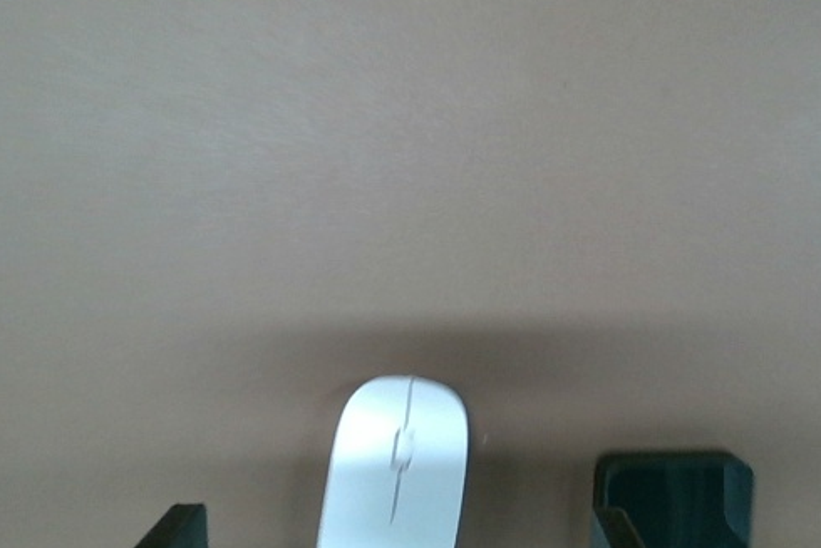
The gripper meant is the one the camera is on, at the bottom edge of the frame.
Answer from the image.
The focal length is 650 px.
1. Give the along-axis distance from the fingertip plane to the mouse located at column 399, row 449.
Around 11.5 centimeters forward.
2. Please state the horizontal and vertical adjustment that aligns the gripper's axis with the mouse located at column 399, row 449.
Shift 0.8 centimeters left and 2.2 centimeters down.
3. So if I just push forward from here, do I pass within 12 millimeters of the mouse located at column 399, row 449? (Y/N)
N
